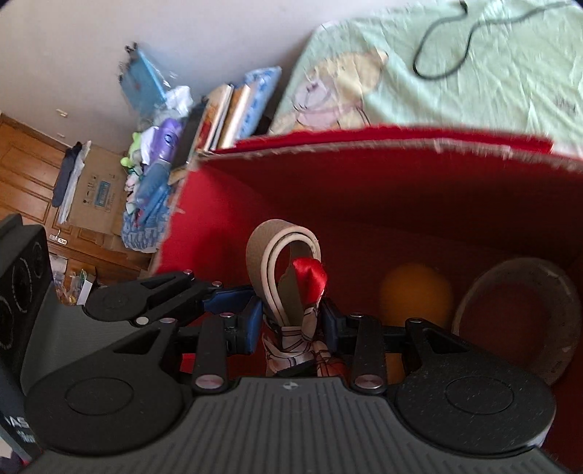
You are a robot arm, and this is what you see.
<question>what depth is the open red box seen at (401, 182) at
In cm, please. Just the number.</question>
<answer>14.5</answer>
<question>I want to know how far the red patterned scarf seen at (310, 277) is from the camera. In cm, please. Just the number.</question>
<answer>12.3</answer>
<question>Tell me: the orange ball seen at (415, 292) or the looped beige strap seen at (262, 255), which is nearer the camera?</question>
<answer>looped beige strap</answer>
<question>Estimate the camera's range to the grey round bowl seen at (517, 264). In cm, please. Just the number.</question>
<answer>13.3</answer>
